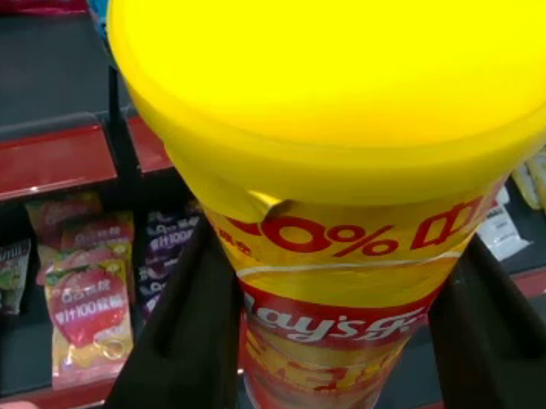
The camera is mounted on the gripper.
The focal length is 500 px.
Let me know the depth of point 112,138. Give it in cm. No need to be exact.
36 cm
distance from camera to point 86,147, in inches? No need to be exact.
14 in
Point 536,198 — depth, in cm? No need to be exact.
78 cm
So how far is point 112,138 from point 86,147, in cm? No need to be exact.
2 cm
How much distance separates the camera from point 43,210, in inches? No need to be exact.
32 in
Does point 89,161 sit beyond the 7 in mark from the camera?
yes
